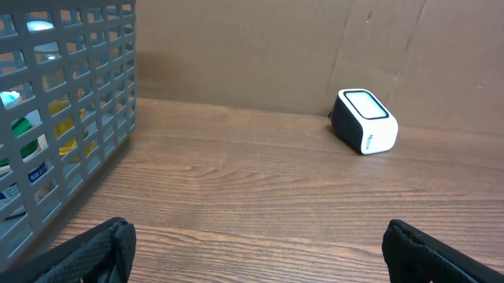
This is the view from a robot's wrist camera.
What's the along-axis gap between the gripper tips and the scanner? Round it.

about 14 inches

How far apart sideways are the gripper tips and the scanner, and in what direction? Round it.

right 8 inches

